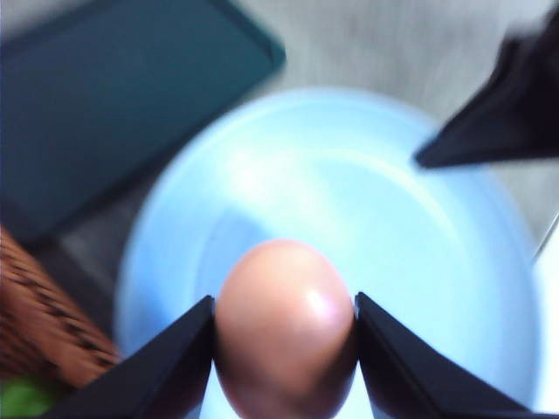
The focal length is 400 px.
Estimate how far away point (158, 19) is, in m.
0.340
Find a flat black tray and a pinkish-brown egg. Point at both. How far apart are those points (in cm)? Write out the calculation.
Flat black tray: pixel (113, 96), depth: about 30.7 cm
Pinkish-brown egg: pixel (285, 327), depth: about 9.8 cm
Difference in the image plane: about 17.8 cm
Depth difference = 30.7 - 9.8 = 20.9 cm
Distance = sqrt(difference in the image plane^2 + depth difference^2) = sqrt(17.8^2 + 20.9^2) = 27.5 cm
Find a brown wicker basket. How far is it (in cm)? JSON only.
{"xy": [40, 327], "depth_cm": 21.2}
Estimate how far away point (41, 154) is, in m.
0.281
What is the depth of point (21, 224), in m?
0.261
